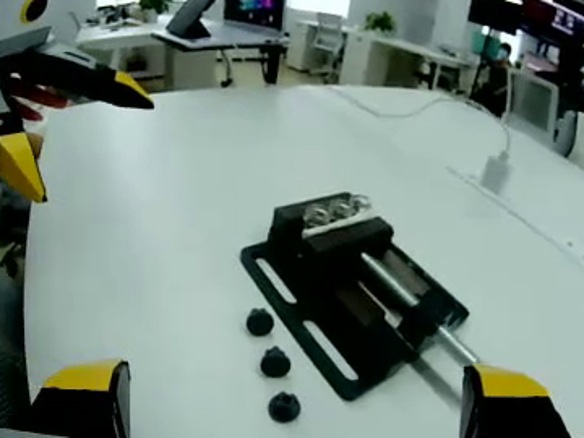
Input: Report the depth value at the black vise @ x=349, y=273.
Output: 0.25 m
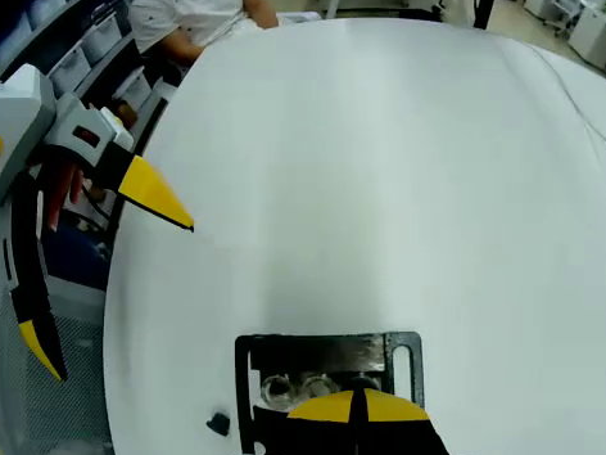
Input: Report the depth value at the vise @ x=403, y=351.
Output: 0.16 m
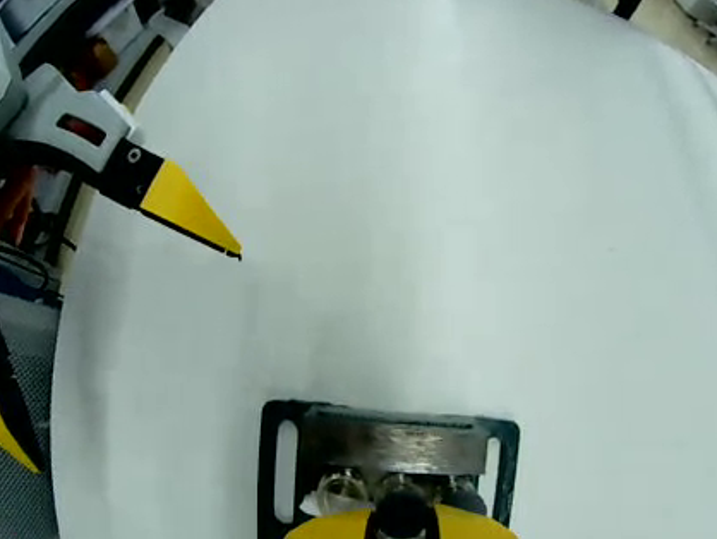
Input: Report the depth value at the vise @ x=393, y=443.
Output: 0.13 m
